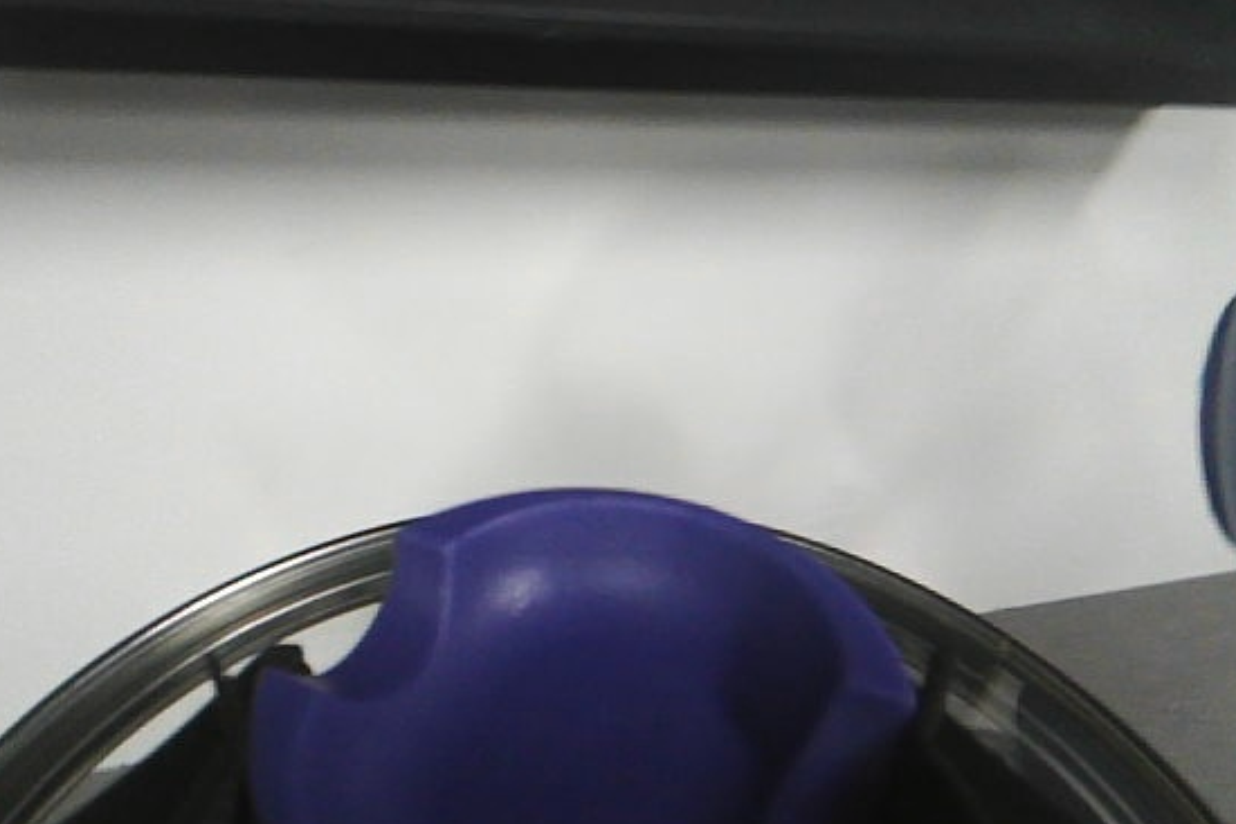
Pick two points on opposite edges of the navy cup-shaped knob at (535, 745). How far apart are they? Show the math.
Actual span ≈ 5.3 cm
Edges: (252, 745), (895, 745)
Span in pixels = 895 − 252 = 643 px
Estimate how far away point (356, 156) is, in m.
0.383
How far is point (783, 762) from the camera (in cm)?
10.4
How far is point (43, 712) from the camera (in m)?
0.156
